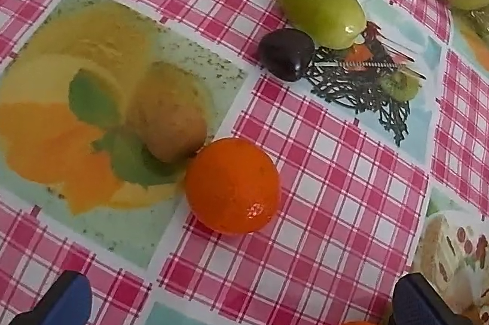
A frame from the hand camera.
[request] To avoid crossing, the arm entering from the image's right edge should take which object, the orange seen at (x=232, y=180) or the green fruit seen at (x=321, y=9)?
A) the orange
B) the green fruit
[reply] B
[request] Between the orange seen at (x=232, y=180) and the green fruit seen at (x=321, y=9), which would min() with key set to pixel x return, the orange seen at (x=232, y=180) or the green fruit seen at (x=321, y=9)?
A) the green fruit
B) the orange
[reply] B
